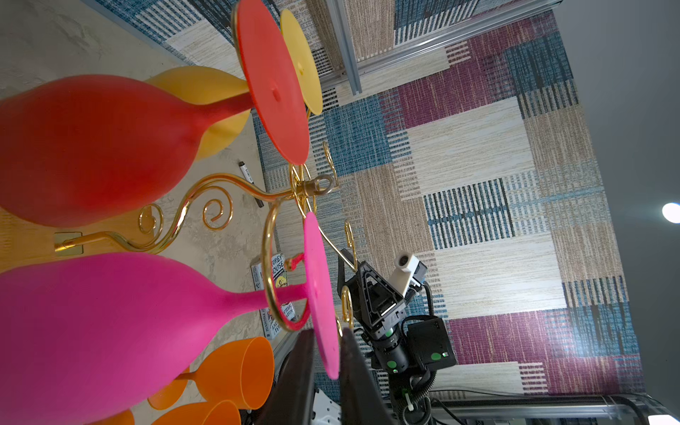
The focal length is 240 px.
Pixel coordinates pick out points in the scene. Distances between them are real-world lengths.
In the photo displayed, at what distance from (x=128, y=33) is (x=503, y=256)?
1002 mm

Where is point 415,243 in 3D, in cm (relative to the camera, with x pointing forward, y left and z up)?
(74.3, -28.0, -11.1)

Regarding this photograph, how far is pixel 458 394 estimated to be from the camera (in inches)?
28.69

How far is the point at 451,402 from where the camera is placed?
2.371 feet

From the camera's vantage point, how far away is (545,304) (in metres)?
0.660

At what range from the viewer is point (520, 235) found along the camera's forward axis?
2.191 feet

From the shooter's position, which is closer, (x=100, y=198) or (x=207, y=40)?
(x=100, y=198)

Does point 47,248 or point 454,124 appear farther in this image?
point 454,124

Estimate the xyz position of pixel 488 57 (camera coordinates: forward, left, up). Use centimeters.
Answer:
(68.9, -47.3, 40.1)

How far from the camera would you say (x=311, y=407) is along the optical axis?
0.063 m

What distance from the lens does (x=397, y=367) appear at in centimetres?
39.6

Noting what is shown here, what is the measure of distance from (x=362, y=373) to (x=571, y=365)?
95.6 cm

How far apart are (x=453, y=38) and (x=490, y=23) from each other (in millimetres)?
96

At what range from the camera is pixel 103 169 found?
12.8 centimetres

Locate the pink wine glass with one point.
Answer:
[110,331]

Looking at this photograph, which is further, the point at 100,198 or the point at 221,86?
the point at 221,86

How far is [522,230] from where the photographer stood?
2.185 ft

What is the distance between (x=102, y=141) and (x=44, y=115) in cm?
2.7
